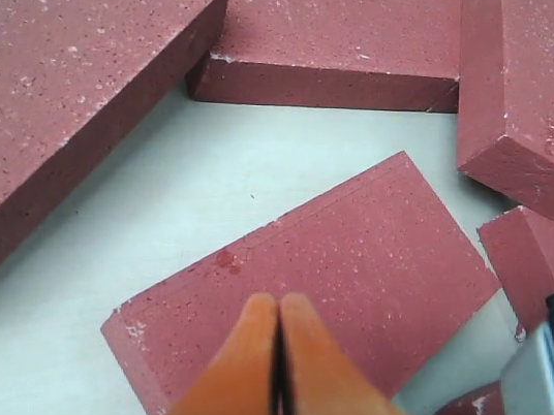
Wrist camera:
The spot at pixel column 428, row 201 is how far from the camera? (in centimetres)
Answer:
Around 36.4 cm
How far away from the viewer does the spot at pixel column 439, row 92 sit? (in centimetres)
Answer:
Around 46.9 cm
Can you tell if the spot at pixel column 192, row 40 is more than 20 cm away from the camera?
Answer:
Yes
Which is at a greater distance from the camera, the spot at pixel column 389, row 368 or the spot at pixel column 162, row 329?
Answer:
The spot at pixel column 389, row 368
